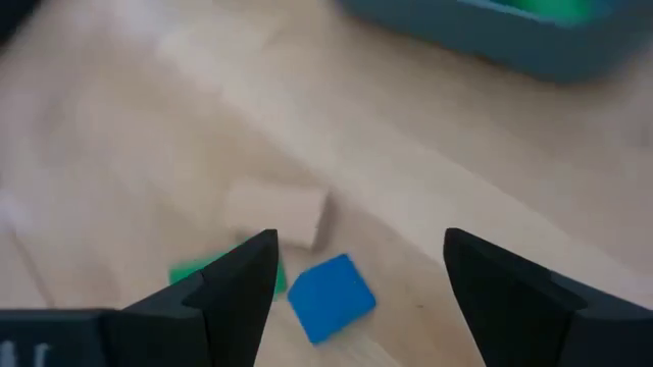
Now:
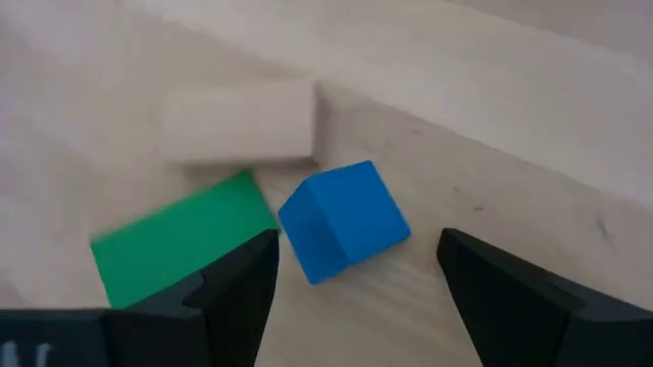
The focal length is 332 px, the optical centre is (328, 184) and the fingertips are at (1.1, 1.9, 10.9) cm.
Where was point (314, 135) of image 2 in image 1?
[318, 229]
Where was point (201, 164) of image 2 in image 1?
[246, 232]
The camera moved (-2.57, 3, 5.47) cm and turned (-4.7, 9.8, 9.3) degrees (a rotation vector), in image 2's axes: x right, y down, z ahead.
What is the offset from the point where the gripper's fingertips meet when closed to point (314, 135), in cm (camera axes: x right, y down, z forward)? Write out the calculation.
Match in image 1: (318, 229)
Lens distortion: small
Without the rotation = (318, 229) rotated by (4.7, -9.8, -9.3) degrees = (266, 208)
Shift in y = 208 − 135 = 73 px
Pixels from centre = 208 − 184 = 24 px
Depth = (focal length × move down − pixels from centre × move ahead) ÷ shift = (332 × 3 − 24 × 5.47) ÷ 73 = (996 − 131.28) ÷ 73 = 864.72 ÷ 73 = 11.8 cm
Right of the camera = (x − centre x) × depth ÷ focal length = (314 − 328) × 11.8 ÷ 332 = -0.5 cm
Down from the camera = (y − centre y) × depth ÷ focal length = (135 − 184) × 11.8 ÷ 332 = -1.7 cm
From the fingertips = (right, down, depth) − fingertips = (-0.5, -1.7, 11.8) − (1.1, 1.9, 10.9) = (-1.6, -3.6, 0.9) cm
If I closed now, would that point be between the fingertips? no
